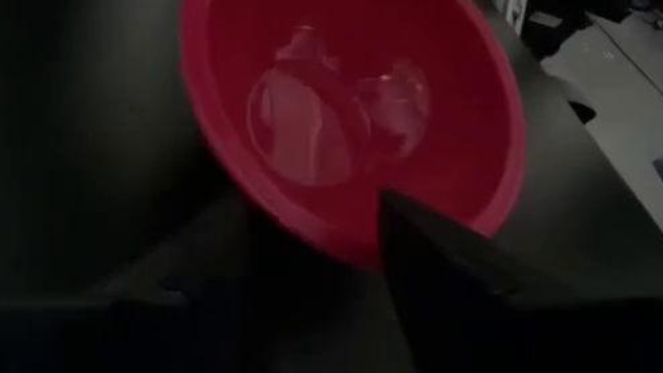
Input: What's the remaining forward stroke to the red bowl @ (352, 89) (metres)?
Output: 0.076m
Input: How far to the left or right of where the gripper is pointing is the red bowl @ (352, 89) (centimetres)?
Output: 1.8cm right
